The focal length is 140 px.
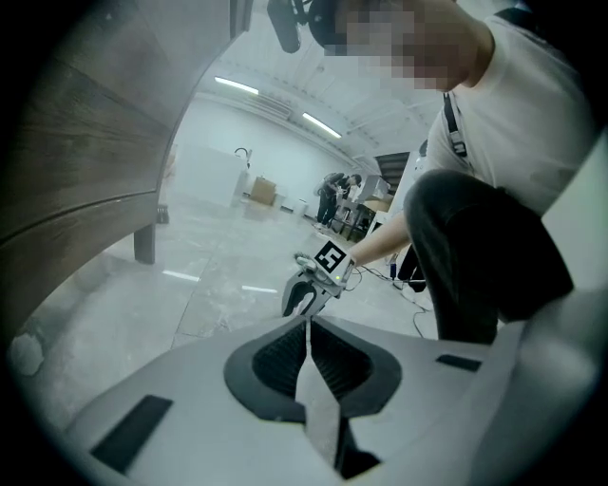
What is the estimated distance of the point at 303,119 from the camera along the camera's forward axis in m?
3.49

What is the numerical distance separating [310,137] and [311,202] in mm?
2206

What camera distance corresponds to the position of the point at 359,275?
104.2cm

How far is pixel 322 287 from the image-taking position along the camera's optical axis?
0.972ft

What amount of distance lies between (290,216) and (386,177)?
3536 mm

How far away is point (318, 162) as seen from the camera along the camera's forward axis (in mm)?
4575

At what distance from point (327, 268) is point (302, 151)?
16.677ft

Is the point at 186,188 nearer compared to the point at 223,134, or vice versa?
the point at 186,188

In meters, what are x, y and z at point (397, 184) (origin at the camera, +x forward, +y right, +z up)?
(3.897, 2.818, 1.895)

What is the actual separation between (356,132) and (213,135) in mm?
4109

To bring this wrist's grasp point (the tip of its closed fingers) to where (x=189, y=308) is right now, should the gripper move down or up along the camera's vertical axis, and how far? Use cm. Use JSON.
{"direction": "down", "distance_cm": 9.5}

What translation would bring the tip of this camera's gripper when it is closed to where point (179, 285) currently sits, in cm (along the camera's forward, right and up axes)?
(18.8, -35.2, -5.6)

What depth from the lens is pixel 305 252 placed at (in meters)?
1.02

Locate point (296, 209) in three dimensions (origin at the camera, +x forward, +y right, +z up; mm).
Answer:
(4732, -380, 1191)

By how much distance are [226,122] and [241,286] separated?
516.0cm

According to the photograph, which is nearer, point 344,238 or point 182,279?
point 182,279

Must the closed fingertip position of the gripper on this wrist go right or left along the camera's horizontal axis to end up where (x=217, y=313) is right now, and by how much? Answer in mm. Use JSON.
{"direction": "left", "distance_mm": 225}

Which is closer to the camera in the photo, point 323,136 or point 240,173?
point 240,173

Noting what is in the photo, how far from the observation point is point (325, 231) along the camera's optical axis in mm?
2973

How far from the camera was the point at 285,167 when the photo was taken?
4.29 meters

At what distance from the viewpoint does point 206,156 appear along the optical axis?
118.0cm

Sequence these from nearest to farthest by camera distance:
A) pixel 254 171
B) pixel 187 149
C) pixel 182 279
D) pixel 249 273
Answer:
pixel 182 279 → pixel 249 273 → pixel 187 149 → pixel 254 171

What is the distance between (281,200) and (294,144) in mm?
1967

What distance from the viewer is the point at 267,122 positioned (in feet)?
11.70

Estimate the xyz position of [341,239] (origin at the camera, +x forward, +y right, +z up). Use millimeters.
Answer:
(2783, 660, 95)

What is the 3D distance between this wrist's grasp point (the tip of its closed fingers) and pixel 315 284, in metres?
0.20

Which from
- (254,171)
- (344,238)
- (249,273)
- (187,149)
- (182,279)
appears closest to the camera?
(182,279)
